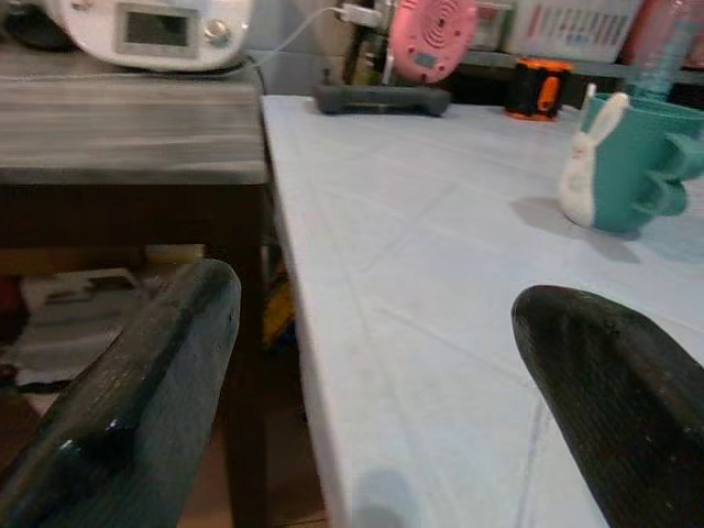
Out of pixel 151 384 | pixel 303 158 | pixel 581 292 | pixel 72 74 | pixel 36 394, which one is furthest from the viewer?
pixel 36 394

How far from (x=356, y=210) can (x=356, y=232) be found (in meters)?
0.037

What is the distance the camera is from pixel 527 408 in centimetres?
18.9

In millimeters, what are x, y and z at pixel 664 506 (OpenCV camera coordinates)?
(43, 34, 62)

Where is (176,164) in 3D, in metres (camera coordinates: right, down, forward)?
(-0.158, -0.087, 0.390)

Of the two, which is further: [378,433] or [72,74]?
[72,74]

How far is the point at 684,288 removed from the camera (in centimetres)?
28.9

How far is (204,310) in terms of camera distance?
0.079 metres

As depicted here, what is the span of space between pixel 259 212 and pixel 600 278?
29.9cm

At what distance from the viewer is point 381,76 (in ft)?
2.385

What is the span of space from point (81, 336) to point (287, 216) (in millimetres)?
709

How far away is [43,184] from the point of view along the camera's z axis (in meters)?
0.370

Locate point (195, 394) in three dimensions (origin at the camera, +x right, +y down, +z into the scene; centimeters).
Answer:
(-2.7, 2.2, 7.4)

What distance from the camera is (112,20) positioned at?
66.5cm

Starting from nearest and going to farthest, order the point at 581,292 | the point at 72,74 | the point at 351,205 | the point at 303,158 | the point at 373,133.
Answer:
the point at 581,292 → the point at 351,205 → the point at 303,158 → the point at 373,133 → the point at 72,74

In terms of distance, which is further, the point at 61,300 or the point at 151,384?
the point at 61,300

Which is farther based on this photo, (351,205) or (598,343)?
(351,205)

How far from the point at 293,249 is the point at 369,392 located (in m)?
0.130

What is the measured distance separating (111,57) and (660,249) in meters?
0.737

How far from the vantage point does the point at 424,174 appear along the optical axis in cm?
43.3

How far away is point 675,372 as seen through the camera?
6.4 centimetres

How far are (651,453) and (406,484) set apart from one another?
0.107m

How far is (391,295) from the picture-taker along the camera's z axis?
25.2 cm
